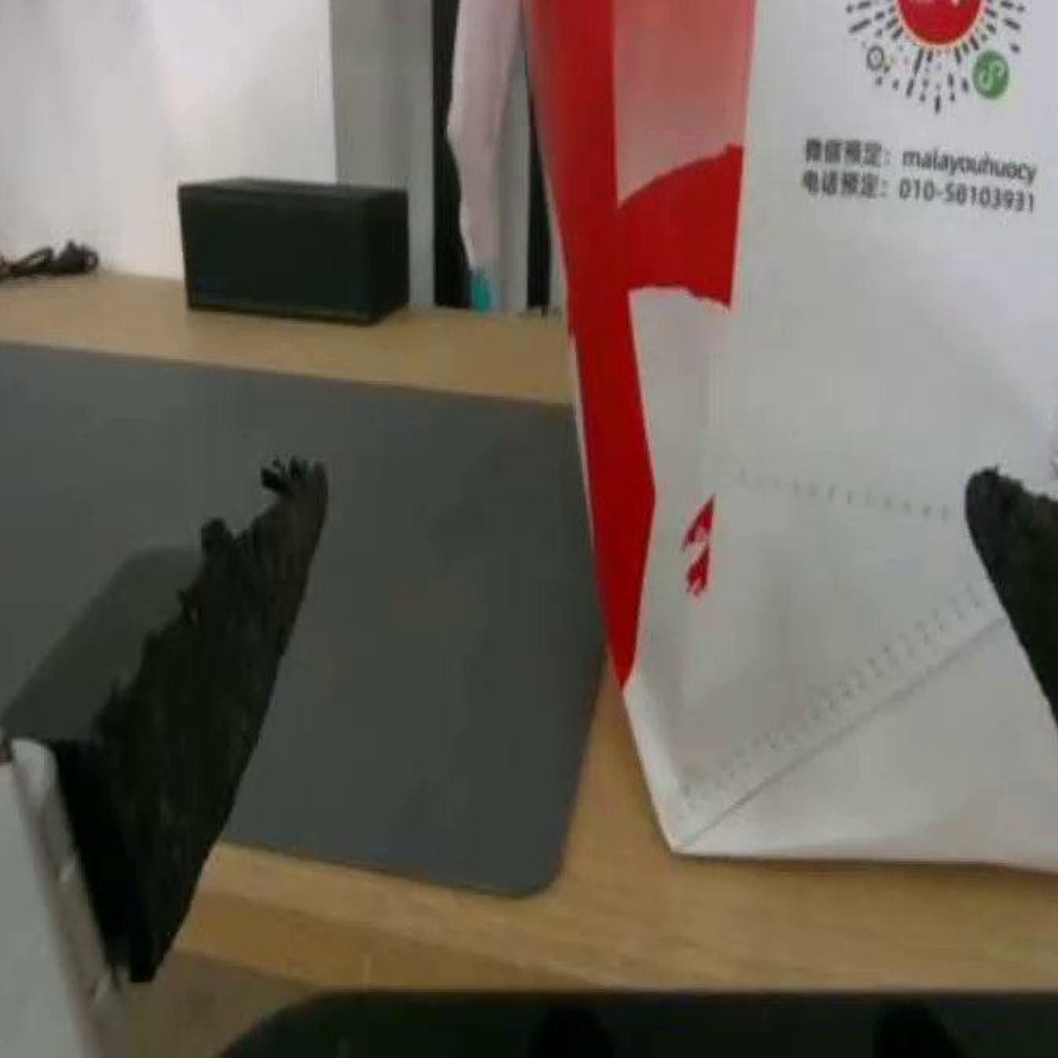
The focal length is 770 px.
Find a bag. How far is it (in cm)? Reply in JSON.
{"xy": [928, 202], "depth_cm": 19.6}
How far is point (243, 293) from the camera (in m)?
0.786
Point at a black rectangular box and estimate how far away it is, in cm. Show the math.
Location: (293, 249)
Edges: (182, 241), (408, 259)
Span in pixels = √((408 - 182)² + (259 - 241)²) = 227 px
Real span ≈ 22.6 cm
Distance from the camera = focal length · real span / span in pixels = 770 · 22.6 / 227 = 76.7 cm
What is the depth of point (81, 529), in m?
0.413
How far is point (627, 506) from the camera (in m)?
0.250
